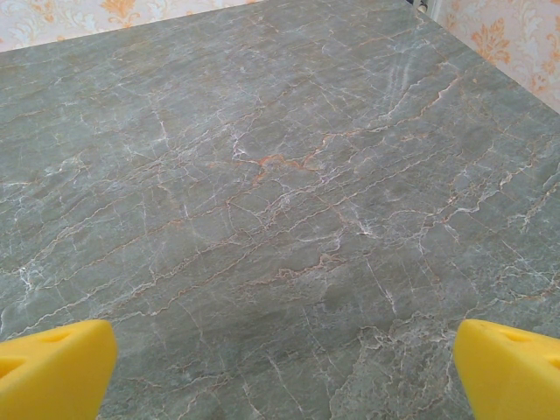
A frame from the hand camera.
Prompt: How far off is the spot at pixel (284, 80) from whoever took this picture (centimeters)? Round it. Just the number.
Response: 29

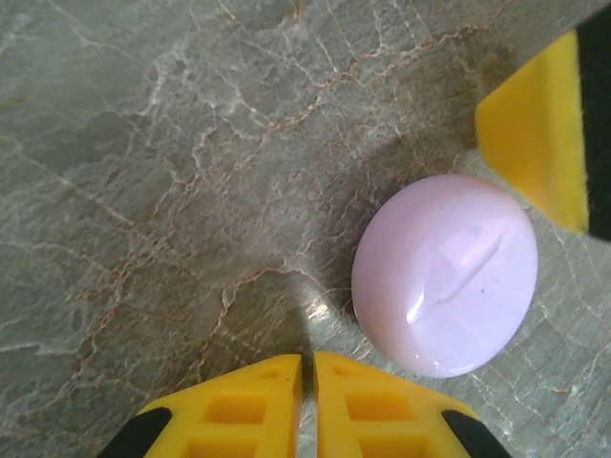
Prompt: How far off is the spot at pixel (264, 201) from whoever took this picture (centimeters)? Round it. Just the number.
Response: 8

